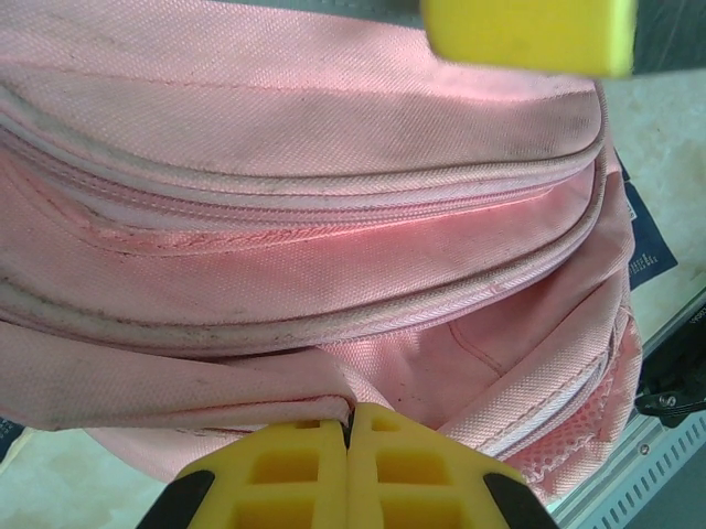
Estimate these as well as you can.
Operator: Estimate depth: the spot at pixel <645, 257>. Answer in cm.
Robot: 37 centimetres.
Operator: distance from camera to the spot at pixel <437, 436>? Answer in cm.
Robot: 8 centimetres.
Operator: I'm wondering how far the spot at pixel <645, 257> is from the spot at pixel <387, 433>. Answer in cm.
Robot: 39 centimetres.
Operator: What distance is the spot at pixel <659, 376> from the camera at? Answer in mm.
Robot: 403 millimetres.
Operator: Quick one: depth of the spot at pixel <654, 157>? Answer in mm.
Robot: 389 millimetres.
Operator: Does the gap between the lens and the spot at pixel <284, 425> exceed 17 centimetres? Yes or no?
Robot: No.
